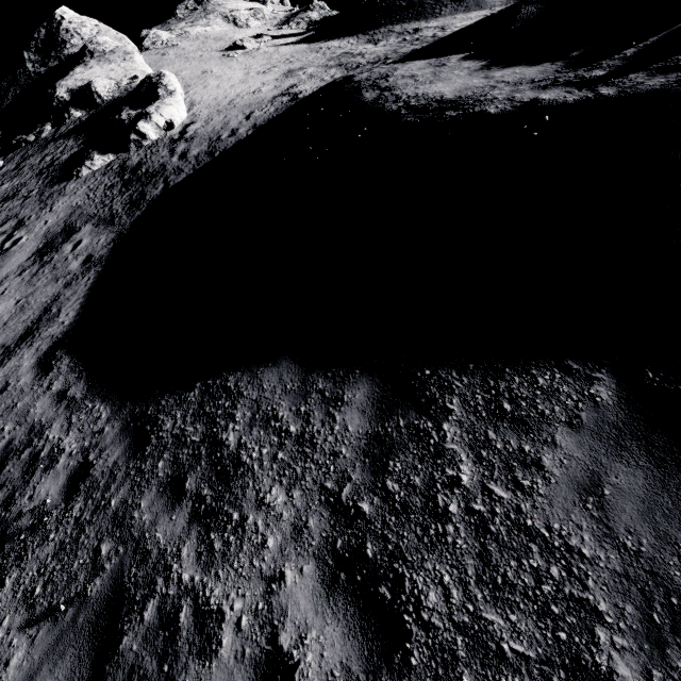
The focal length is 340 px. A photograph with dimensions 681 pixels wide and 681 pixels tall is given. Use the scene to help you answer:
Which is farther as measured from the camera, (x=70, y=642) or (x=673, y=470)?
(x=70, y=642)

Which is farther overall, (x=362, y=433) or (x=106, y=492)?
(x=106, y=492)

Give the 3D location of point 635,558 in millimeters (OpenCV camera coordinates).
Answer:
(2303, 1698, 2656)

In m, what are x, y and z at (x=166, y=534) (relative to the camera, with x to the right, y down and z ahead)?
(-2.01, 2.24, 3.93)

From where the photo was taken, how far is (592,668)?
2.39m

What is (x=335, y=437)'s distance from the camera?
13.4ft

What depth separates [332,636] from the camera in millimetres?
2953

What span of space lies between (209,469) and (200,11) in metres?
64.3

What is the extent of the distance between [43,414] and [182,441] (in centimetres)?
365

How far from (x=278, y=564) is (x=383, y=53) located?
28569 millimetres

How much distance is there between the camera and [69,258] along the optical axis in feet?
39.2

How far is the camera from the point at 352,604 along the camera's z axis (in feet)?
10.0

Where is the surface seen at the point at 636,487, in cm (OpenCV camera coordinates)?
(254, 126, 291)

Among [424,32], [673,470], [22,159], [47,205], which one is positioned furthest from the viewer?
[424,32]

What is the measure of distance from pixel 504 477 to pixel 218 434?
137 inches

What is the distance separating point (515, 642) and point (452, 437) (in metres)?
1.65

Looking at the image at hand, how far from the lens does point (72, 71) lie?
29.2 metres

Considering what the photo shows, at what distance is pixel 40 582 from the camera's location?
161 inches

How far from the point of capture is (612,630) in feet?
8.11

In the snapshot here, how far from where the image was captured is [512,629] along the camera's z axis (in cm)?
264

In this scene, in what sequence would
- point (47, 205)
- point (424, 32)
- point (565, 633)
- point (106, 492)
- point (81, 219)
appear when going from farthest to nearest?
point (424, 32)
point (47, 205)
point (81, 219)
point (106, 492)
point (565, 633)

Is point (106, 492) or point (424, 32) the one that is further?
point (424, 32)

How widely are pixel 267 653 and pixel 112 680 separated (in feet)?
5.18
